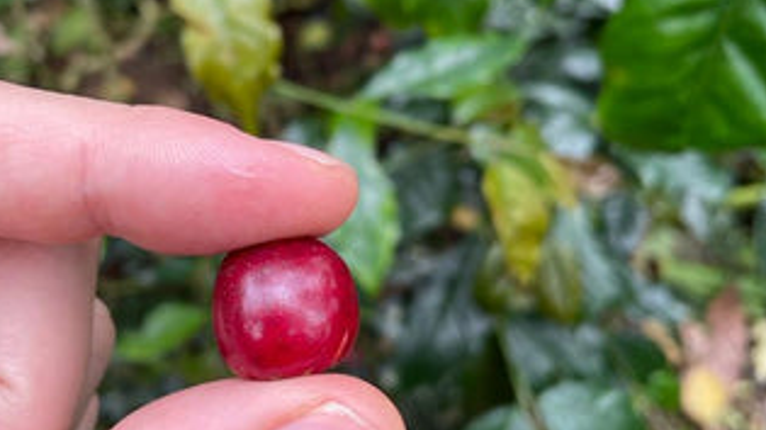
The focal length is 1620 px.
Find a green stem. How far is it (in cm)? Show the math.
Position in the image: (368, 112)
Opposite edges: (273, 86), (468, 142)
Size in the image = sqrt((468 - 273)**2 + (142 - 86)**2) = 203 px
True size ~ 7.4 cm
Depth = focal length * true size / size in the image = 1620 * 7.4 / 203 = 59.1 cm
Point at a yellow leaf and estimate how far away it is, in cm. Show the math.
Position in the image: (516, 215)
Opposite edges: (507, 159), (528, 283)
Size in the image = sqrt((528 - 507)**2 + (283 - 159)**2) = 126 px
True size ~ 4.6 cm
Depth = focal length * true size / size in the image = 1620 * 4.6 / 126 = 59.1 cm
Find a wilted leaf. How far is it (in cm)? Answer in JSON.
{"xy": [224, 18], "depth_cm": 53.5}
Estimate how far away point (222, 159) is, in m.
0.483
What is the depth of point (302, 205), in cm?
47.5
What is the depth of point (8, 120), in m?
0.489
